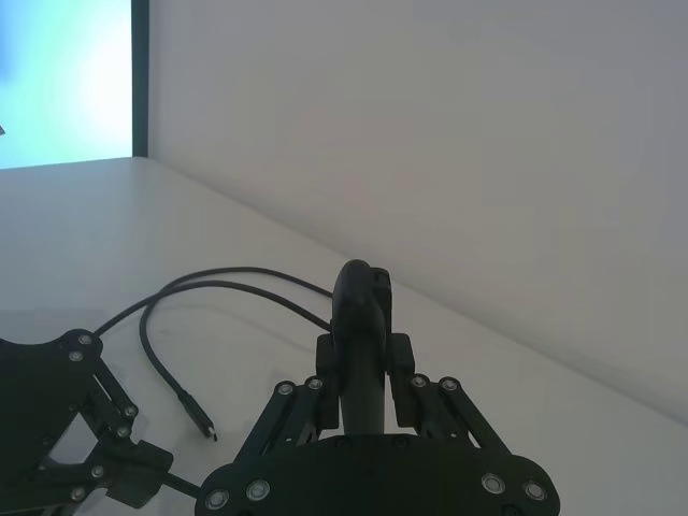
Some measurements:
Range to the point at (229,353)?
Somewhere near 0.291 m.

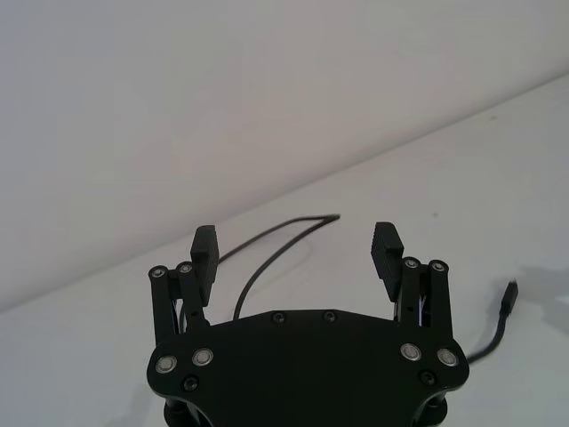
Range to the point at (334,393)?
Somewhere near 0.090 m.

